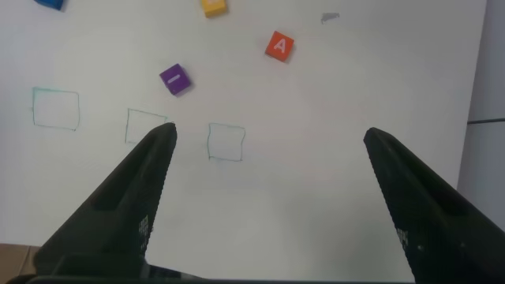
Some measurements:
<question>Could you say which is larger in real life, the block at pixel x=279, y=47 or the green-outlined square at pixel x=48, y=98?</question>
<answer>green-outlined square</answer>
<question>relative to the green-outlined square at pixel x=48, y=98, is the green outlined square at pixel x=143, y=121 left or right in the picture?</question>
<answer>right</answer>
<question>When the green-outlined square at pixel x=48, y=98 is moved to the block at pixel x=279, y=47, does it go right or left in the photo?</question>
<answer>right</answer>
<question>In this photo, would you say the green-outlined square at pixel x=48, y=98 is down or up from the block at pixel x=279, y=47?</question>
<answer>down</answer>
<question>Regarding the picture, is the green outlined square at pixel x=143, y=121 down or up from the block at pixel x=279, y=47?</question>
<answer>down</answer>
